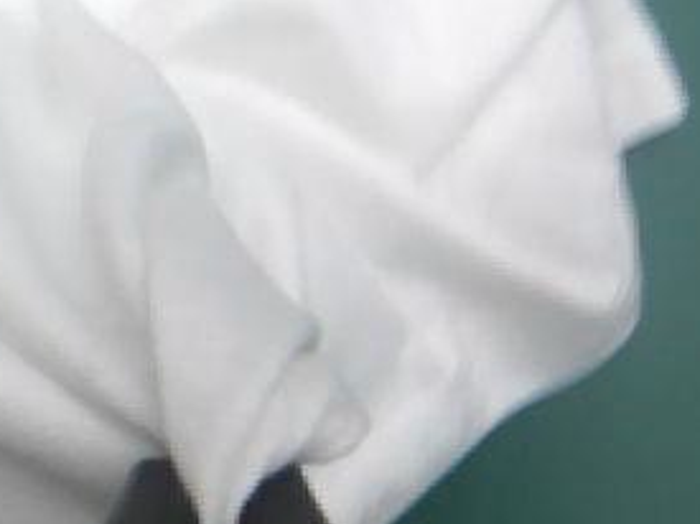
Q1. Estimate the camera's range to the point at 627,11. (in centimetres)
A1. approximately 25.5 centimetres

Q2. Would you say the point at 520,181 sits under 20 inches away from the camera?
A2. yes

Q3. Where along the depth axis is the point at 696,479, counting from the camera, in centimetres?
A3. approximately 25.3 centimetres

